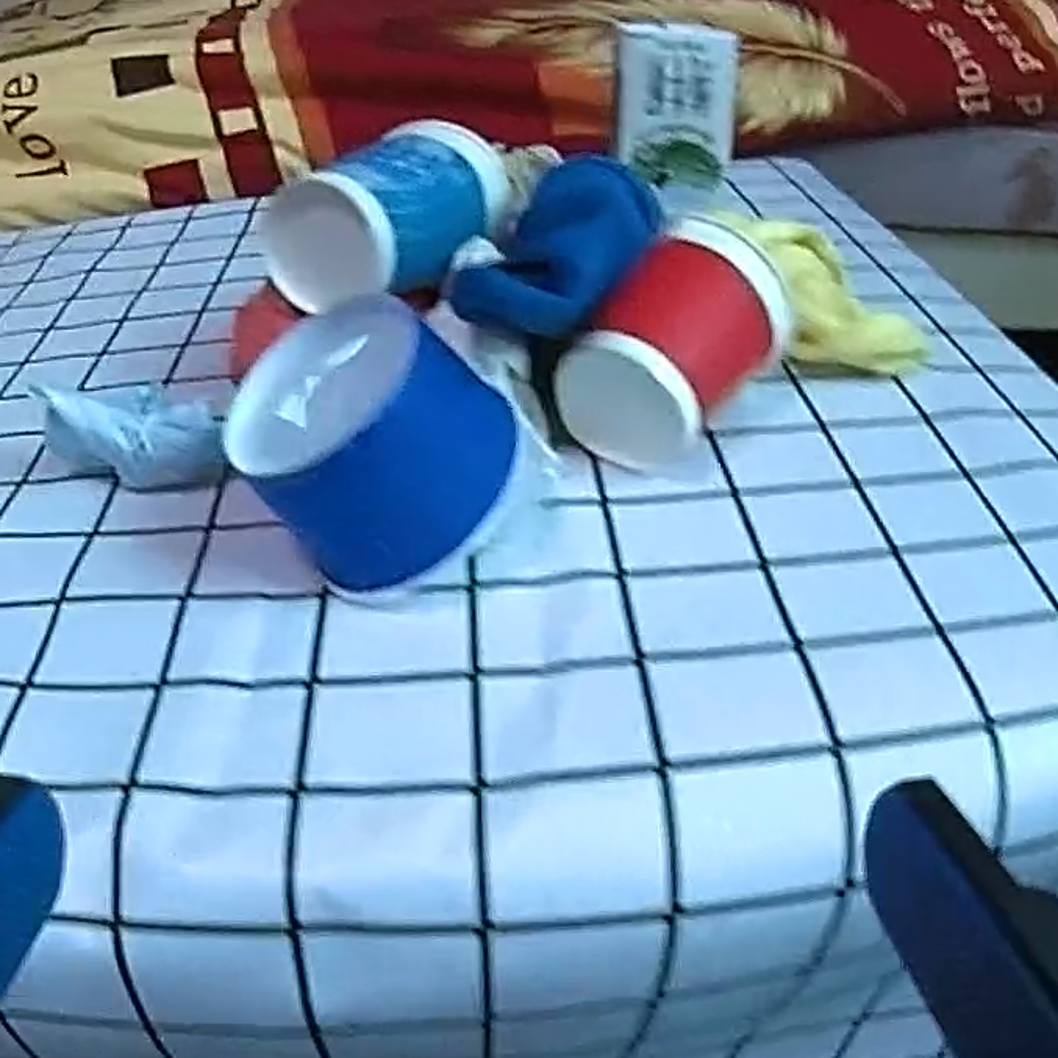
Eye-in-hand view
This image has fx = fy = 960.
Query: Do you know how wide the blue-and-white paper cup located at 382,219 is, in m? Leave out the unit.
Result: 0.056
Query: Range to the blue-and-white paper cup located at 382,219, in m? Leave out the unit.
Result: 0.320
